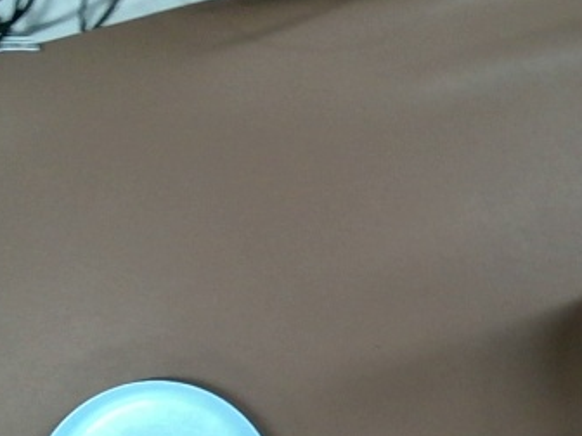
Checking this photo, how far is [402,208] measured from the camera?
54.2 centimetres

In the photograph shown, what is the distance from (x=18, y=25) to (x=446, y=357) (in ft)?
1.41

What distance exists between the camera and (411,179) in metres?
0.55

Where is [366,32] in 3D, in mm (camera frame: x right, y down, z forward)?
(62, -150, 566)

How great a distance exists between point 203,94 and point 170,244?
12.3 centimetres

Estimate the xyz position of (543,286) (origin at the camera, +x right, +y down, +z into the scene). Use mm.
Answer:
(205, 55, 535)

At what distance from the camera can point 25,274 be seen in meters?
0.52

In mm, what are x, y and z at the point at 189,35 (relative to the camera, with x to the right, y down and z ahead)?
(-80, -144, 559)

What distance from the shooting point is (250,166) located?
54.2 cm

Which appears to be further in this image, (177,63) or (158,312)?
(177,63)

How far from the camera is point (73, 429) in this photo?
19.30 inches

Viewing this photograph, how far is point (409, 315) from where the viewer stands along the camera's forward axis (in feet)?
1.73

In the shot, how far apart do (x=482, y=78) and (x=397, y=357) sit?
0.24 m

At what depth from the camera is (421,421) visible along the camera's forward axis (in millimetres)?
513

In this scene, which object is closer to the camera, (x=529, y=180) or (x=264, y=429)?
(x=264, y=429)

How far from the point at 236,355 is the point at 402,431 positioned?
144 millimetres

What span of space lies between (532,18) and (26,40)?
1.346ft

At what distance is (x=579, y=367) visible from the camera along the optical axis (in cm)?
52.5

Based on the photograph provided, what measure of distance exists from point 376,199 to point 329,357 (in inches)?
5.16

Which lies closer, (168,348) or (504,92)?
(168,348)

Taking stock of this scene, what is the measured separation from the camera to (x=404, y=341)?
523 mm
